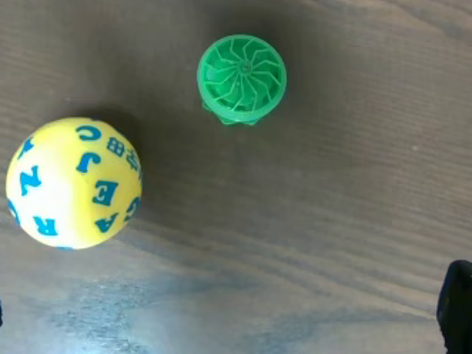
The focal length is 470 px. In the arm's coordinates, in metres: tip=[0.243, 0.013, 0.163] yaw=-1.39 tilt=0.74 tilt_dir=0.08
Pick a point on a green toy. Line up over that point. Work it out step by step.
Green toy: pixel (243, 66)
Spot straight below the gripper: (182, 266)
Offset right in the image ≈ 0.031 m
Offset up in the image ≈ 0.110 m
Image right, in the arm's axes = (cos(yaw), sin(yaw)) = (cos(-1.39), sin(-1.39)) = (0.180, -0.984)
Image up, in the arm's axes = (-sin(yaw), cos(yaw)) = (0.984, 0.180)
Move = offset right * image right + offset up * image up = 0.031 * (0.180, -0.984) + 0.110 * (0.984, 0.180) = (0.114, -0.011) m
New position = tip + move = (0.243, 0.013) + (0.114, -0.011) = (0.357, 0.002) m
Length of the move = sqrt(0.114^2 + (-0.011)^2) = 0.115 m
Lined up to begin with (within 0.02 m)? 0.115 >= 0.02, so no
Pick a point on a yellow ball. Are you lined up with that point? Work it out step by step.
Yellow ball: pixel (74, 173)
Spot straight below the gripper: (182, 266)
Offset right in the image ≈ -0.051 m
Offset up in the image ≈ 0.041 m
Image right, in the arm's axes = (cos(yaw), sin(yaw)) = (cos(-1.39), sin(-1.39)) = (0.180, -0.984)
Image up, in the arm's axes = (-sin(yaw), cos(yaw)) = (0.984, 0.180)
Move = offset right * image right + offset up * image up = -0.051 * (0.180, -0.984) + 0.041 * (0.984, 0.180) = (0.031, 0.058) m
New position = tip + move = (0.243, 0.013) + (0.031, 0.058) = (0.274, 0.071) m
Length of the move = sqrt(0.031^2 + 0.058^2) = 0.066 m
Lined up (within 0.02 m)? 0.066 >= 0.02, so no
